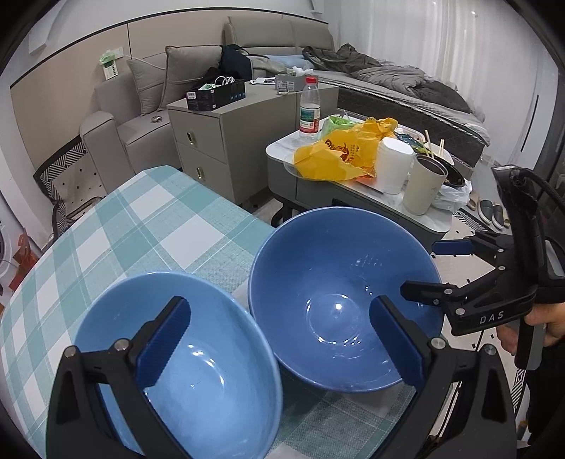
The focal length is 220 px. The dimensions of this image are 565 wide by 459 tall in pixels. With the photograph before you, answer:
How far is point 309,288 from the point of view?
0.220 m

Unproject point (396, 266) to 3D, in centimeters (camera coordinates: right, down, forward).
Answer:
(12.0, 3.3, 20.2)

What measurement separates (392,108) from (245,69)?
0.976 m

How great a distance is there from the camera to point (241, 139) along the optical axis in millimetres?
654

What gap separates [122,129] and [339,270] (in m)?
1.485

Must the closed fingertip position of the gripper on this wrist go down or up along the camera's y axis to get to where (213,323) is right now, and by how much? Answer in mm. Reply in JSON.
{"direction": "down", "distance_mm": 37}

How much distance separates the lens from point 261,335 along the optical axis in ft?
0.405

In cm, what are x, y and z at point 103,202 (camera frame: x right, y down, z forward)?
(-39.9, -7.2, 36.3)

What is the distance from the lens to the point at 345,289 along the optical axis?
224 mm

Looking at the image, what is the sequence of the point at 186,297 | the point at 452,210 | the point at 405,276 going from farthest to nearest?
the point at 452,210, the point at 405,276, the point at 186,297

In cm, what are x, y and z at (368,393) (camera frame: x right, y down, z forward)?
(8.9, 16.2, 16.4)

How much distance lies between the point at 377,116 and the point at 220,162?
1.104 metres

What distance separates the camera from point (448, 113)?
862mm

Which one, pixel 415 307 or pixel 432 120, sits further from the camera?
pixel 432 120

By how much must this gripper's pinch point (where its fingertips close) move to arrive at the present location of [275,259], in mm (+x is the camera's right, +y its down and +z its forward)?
(-5, -13, 61)

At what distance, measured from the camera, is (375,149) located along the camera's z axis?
509mm

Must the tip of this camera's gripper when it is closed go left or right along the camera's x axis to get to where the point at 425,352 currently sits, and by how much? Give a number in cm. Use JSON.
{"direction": "right", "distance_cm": 5.4}

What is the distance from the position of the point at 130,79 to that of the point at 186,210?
5.014ft

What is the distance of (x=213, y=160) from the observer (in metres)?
0.729

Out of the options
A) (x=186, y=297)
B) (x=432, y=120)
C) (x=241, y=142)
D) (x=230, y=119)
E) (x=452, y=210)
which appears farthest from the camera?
(x=432, y=120)

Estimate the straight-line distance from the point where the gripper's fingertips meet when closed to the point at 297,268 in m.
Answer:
0.085

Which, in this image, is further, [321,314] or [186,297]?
[321,314]

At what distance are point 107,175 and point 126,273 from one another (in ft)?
3.026

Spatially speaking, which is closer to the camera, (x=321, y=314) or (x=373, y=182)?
(x=321, y=314)

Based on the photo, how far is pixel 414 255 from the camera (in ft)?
0.613

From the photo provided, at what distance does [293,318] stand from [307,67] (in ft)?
7.073

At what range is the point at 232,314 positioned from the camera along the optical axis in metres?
0.142
